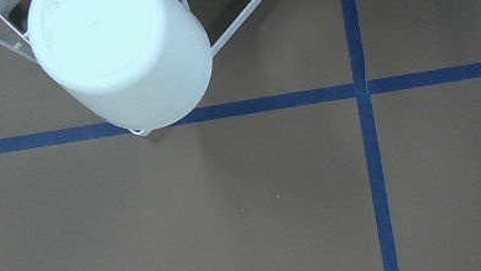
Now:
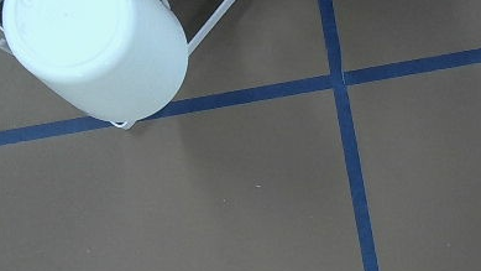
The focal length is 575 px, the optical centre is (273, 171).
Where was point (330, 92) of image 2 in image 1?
[353, 101]
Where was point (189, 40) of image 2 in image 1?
[211, 46]
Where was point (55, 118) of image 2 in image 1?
[71, 123]
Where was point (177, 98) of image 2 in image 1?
[198, 106]
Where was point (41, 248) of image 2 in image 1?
[55, 256]
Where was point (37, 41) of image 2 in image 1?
[64, 50]
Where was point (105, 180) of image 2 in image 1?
[122, 187]
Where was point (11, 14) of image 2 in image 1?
[38, 21]
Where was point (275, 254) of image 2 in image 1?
[294, 266]
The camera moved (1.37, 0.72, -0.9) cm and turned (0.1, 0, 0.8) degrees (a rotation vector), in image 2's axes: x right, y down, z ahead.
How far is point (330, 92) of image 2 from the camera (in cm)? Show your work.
Same point in image 1: (353, 101)
Lens distortion: small
Without the rotation = (353, 101) rotated by (-0.1, 0, -0.8) degrees = (352, 101)
Disparity in x = 352 - 330 = 22 px
Pixels from centre = 352 - 273 = 79 px
Depth = (focal length * move right - pixels from centre * move ahead) / disparity = (575 * 1.37 - 79 * (-0.9)) / 22 = (787.75 - (-71.1)) / 22 = 858.85 / 22 = 39.0 cm
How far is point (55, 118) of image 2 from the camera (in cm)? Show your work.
Same point in image 1: (71, 123)
Lens distortion: small
Without the rotation = (71, 123) rotated by (-0.1, 0, -0.8) degrees = (70, 127)
Disparity in x = 70 - 55 = 15 px
Pixels from centre = 70 - 273 = -203 px
Depth = (focal length * move right - pixels from centre * move ahead) / disparity = (575 * 1.37 - (-203) * (-0.9)) / 15 = (787.75 - 182.7) / 15 = 605.05 / 15 = 40.3 cm
